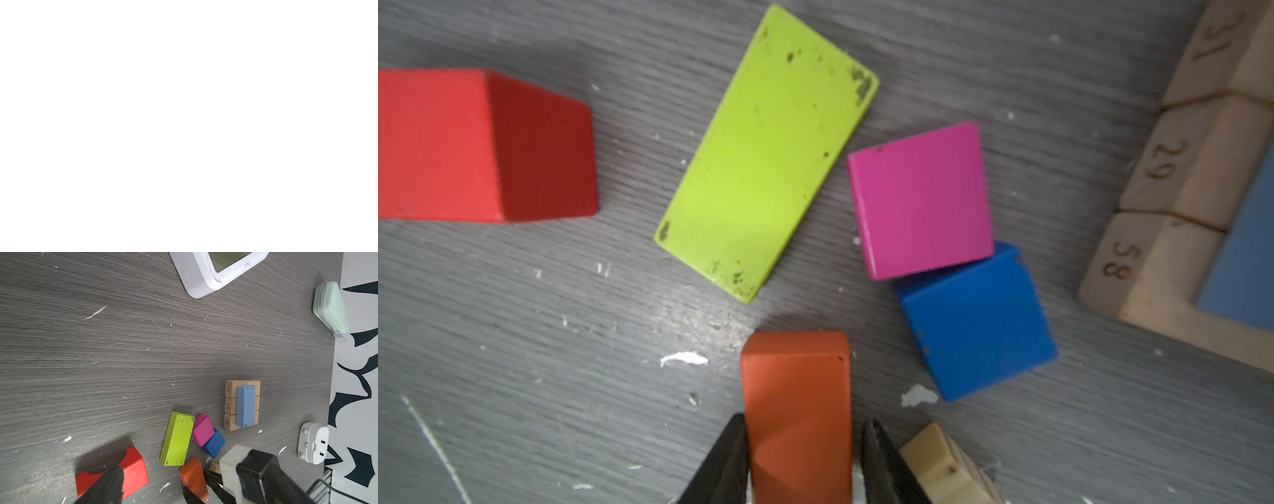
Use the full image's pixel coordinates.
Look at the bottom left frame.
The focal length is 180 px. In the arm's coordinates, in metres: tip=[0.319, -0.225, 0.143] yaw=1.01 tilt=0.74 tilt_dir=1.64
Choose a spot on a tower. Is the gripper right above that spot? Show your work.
Tower: at (243, 404)
Where the gripper would land: (119, 417)
Gap right in the picture ≈ 0.175 m
Gap up in the picture ≈ -0.006 m (measured parallel to the ground, though from here the point appears above the landing spot)
Picture right, in the arm's axes = (cos(yaw), sin(yaw)) = (cos(1.01), sin(1.01)) = (0.532, 0.847)
Picture up, in the arm's axes = (-sin(yaw), cos(yaw)) = (-0.847, 0.532)
Move = gap right · picture right + gap up · picture up = 0.175 · (0.532, 0.847) + (-0.006) · (-0.847, 0.532) = (0.098, 0.145) m
Goal = tip + move = (0.319, -0.225) + (0.098, 0.145) = (0.417, -0.080) m
Distance to move = √(0.098² + 0.145²) = 0.175 m
Lined up (within 0.02 m)? 0.175 ≥ 0.02, so no
